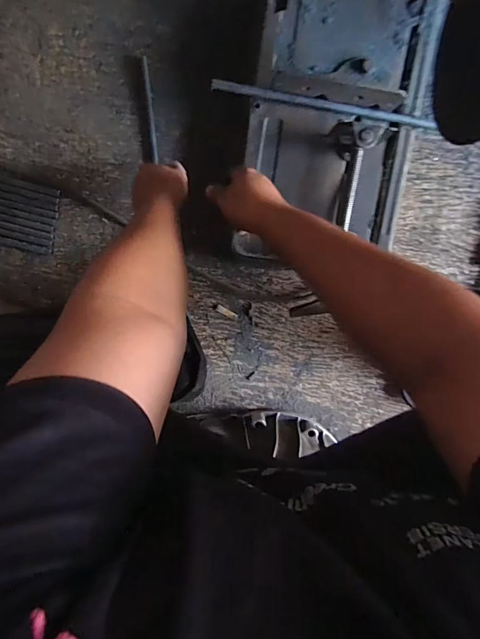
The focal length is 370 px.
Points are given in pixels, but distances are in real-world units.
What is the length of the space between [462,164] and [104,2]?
64.0 cm

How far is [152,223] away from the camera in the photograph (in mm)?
375

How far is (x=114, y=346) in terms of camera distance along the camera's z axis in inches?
9.65

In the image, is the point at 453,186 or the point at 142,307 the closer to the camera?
the point at 142,307

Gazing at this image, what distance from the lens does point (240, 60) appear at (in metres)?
0.608

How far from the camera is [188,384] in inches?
21.64

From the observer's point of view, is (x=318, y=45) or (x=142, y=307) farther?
(x=318, y=45)

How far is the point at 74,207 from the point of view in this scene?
0.631 m

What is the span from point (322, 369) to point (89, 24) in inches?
27.48

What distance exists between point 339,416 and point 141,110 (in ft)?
2.122

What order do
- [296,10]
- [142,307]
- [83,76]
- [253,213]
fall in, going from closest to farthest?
[142,307], [253,213], [296,10], [83,76]

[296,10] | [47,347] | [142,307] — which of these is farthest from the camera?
[296,10]

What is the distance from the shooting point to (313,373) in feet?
2.290

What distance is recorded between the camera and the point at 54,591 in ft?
0.436

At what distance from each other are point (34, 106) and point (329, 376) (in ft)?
2.246

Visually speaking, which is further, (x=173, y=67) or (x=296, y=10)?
(x=173, y=67)

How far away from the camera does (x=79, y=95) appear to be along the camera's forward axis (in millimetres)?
595

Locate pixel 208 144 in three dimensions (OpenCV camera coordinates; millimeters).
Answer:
(-55, -295, 624)

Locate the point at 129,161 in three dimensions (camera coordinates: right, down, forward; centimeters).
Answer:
(-18.4, -26.3, 61.2)

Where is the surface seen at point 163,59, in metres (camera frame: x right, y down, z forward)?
(-0.128, -0.431, 0.606)

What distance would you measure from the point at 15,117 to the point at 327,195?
1.716 feet

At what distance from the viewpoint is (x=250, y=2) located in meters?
0.585

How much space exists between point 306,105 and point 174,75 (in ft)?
0.783
